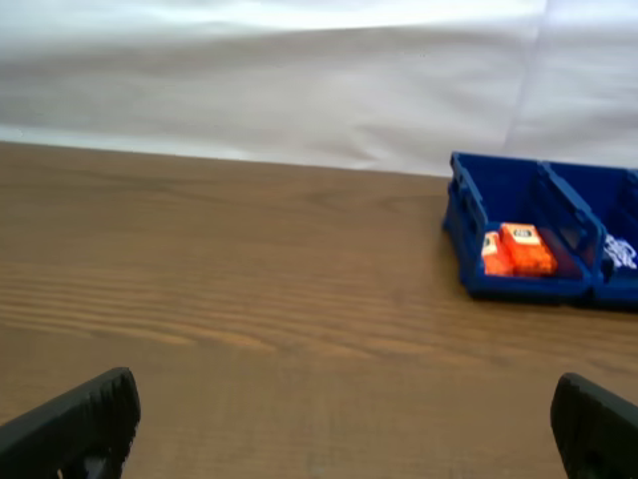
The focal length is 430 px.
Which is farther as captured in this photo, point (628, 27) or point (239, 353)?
point (628, 27)

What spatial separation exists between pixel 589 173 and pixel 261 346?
0.40m

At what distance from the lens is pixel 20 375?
0.982ft

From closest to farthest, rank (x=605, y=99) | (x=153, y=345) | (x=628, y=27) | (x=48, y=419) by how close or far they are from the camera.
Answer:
(x=48, y=419)
(x=153, y=345)
(x=628, y=27)
(x=605, y=99)

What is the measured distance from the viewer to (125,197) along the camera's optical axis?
0.52 m

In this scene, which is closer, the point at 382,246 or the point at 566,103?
the point at 382,246

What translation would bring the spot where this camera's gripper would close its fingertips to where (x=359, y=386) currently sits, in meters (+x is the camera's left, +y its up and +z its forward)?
(-0.025, -0.067, 0.206)

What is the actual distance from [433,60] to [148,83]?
377 millimetres

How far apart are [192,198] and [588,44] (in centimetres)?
51.5

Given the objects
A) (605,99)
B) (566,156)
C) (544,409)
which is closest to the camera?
(544,409)

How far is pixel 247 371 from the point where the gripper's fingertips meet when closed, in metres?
0.23

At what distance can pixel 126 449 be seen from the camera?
0.10 meters

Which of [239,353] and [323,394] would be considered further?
[239,353]

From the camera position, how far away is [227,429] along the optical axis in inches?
10.67

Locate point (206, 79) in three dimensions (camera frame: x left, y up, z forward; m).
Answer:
(0.148, 0.212, 0.574)

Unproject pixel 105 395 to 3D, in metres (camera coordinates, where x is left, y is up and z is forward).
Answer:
(0.044, -0.032, 0.091)

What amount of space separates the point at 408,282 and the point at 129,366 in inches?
9.62

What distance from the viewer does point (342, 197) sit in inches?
21.48

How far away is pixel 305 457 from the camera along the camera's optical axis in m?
0.26

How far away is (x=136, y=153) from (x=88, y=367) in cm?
39.7

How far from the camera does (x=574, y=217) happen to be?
1.228 ft

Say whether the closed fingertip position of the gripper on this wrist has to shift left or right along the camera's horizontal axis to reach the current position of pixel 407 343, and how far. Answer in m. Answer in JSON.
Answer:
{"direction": "right", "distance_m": 0.066}

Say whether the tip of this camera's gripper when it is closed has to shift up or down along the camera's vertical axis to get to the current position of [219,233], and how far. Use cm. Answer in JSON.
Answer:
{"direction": "up", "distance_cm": 4.2}

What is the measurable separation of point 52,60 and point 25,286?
362 millimetres

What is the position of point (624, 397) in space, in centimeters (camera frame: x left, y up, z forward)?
(-22.1, -11.4, 29.9)

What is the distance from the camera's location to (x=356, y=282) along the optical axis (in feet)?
1.32

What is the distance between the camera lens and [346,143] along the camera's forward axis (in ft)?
1.97
